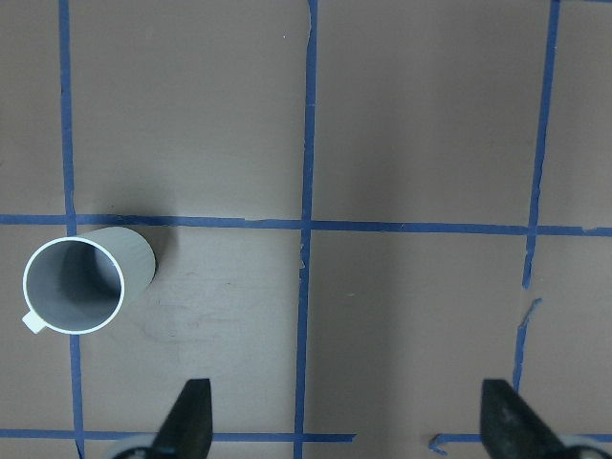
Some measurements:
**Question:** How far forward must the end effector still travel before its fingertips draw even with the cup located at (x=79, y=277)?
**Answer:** 284 mm

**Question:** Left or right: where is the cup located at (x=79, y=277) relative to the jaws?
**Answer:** left

